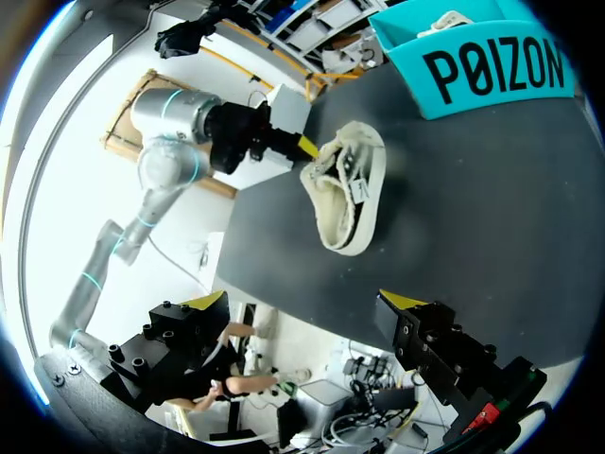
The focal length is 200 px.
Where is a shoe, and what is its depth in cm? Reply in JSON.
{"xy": [343, 180], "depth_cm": 27.1}
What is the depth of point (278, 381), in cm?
109.8
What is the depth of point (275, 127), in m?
0.536
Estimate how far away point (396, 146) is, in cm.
32.0
